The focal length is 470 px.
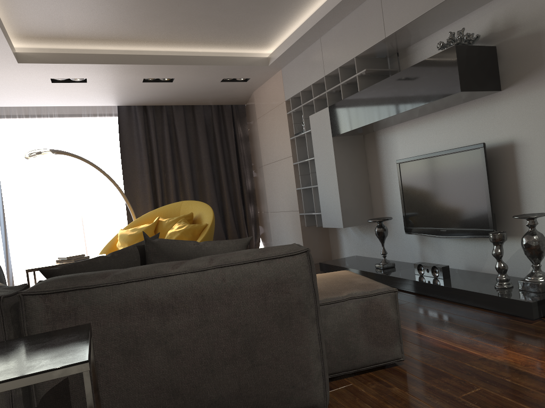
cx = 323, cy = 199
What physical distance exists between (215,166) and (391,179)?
3.92 m

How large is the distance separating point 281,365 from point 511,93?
249cm

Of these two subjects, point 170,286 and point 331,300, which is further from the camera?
point 331,300

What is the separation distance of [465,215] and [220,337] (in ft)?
7.98

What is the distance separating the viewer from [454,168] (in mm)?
3657

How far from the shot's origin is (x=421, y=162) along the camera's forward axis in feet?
13.2

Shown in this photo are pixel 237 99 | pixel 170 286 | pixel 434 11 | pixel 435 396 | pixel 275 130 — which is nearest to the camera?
pixel 170 286

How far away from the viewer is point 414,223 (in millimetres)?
4210

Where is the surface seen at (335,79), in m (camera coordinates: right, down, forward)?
(0.12, -1.27, 4.94)

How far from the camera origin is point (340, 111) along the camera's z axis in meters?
4.66

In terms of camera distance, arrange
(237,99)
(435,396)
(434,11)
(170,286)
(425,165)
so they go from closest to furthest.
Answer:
1. (170,286)
2. (435,396)
3. (434,11)
4. (425,165)
5. (237,99)

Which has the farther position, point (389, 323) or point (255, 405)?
point (389, 323)

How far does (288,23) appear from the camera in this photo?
4880mm

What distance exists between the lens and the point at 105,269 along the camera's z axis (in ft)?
6.38

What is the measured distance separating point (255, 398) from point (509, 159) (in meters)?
2.47

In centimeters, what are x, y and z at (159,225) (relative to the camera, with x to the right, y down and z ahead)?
(-199, 32, 565)

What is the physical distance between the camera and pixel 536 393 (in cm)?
185

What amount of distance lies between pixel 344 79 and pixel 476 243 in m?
2.04

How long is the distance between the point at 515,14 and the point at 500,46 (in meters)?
0.23

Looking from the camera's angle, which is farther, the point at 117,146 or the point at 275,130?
the point at 117,146

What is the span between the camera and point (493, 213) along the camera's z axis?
11.0 feet

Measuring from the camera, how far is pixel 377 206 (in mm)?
4971

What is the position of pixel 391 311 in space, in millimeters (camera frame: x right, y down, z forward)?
(329, 543, 2270)
